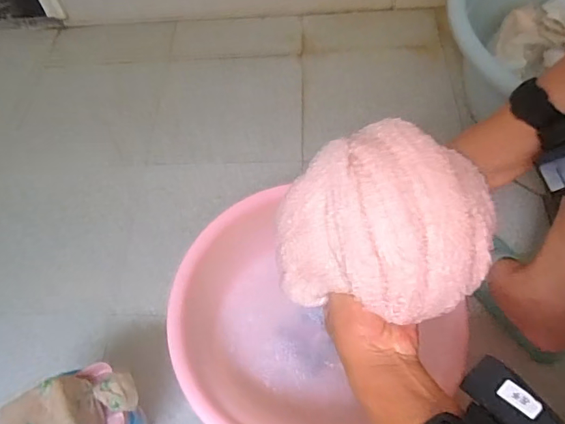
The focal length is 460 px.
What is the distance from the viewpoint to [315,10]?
1042 mm

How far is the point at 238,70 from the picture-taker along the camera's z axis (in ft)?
3.192

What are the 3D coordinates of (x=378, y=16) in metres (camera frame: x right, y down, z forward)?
(0.215, -0.440, 1.040)

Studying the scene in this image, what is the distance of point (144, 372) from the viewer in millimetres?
654

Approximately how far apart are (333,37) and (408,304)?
81.9 cm

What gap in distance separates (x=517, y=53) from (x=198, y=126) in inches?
23.76

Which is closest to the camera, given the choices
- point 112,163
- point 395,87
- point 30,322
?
point 30,322

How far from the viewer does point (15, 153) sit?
877 millimetres

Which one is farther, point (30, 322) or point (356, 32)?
point (356, 32)

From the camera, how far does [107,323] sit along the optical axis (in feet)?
2.244

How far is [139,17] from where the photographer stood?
1.049 metres

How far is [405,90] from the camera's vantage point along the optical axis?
3.242 ft

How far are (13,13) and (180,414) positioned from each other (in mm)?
1031

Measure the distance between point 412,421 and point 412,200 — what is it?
0.149m

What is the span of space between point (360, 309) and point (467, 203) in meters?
0.114

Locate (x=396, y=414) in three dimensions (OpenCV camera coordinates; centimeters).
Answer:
(7.7, 13.6, 31.1)

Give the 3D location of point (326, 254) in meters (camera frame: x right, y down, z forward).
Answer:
(0.034, 0.033, 0.358)

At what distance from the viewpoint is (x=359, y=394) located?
13.40 inches

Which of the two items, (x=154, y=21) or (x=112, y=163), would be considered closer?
(x=112, y=163)

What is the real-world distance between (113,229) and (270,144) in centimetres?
32.4

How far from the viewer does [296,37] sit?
3.485 feet

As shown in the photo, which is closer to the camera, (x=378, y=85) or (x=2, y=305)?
(x=2, y=305)

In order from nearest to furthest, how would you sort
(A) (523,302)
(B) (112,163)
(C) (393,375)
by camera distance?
(C) (393,375)
(A) (523,302)
(B) (112,163)
